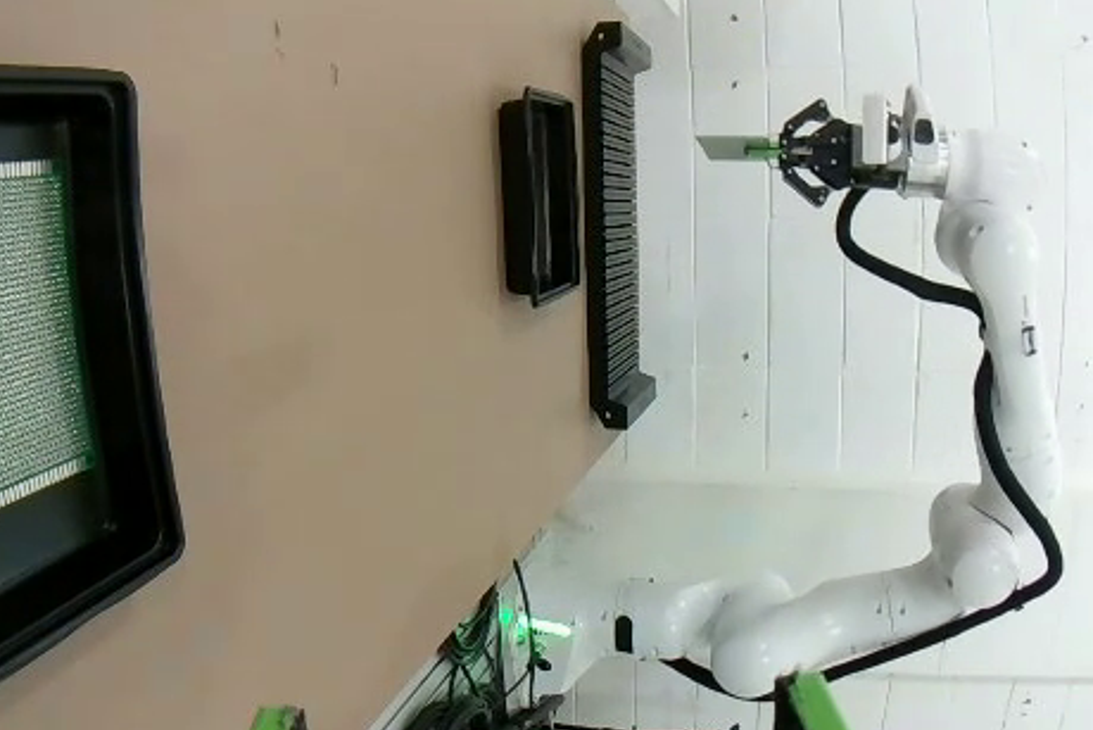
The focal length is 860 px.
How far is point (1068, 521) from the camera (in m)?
1.96
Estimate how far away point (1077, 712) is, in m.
2.12
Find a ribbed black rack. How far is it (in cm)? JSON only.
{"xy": [614, 53], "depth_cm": 92.7}
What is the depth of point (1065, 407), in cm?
192.4
